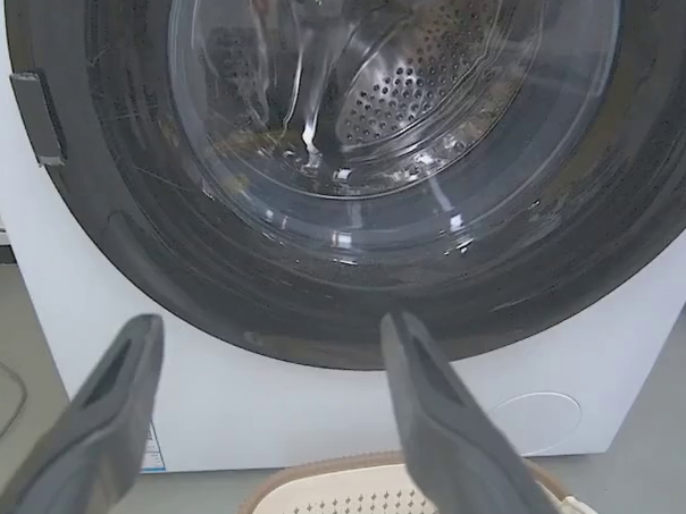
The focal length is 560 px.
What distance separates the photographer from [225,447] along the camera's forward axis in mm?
603

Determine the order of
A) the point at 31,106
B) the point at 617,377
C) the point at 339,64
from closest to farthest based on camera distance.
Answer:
the point at 31,106
the point at 339,64
the point at 617,377

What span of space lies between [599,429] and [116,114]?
600 mm

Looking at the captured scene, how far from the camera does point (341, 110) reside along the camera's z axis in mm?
448

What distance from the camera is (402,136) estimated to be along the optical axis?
1.535 feet

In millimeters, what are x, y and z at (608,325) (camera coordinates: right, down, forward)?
(251, 66, 553)

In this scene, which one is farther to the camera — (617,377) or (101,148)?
(617,377)

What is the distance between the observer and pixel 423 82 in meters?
0.446

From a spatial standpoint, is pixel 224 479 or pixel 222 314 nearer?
pixel 222 314

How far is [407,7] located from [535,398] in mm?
411

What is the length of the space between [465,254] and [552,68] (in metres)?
0.149

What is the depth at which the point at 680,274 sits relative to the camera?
1.729 ft

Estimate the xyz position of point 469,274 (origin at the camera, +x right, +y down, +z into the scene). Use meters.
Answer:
(0.099, 0.014, 0.455)

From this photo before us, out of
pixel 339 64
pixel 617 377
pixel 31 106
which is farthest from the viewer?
pixel 617 377

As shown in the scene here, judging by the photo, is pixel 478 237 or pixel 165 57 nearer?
pixel 165 57

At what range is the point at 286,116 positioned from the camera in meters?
0.442

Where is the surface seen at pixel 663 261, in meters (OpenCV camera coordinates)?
(0.280, 0.005, 0.515)

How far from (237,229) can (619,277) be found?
30.1cm

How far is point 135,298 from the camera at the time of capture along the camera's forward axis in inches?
18.75

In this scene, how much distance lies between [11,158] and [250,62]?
19.2cm

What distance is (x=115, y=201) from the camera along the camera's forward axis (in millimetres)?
395

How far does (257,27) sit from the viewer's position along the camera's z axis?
39.9cm

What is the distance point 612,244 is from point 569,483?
364 mm
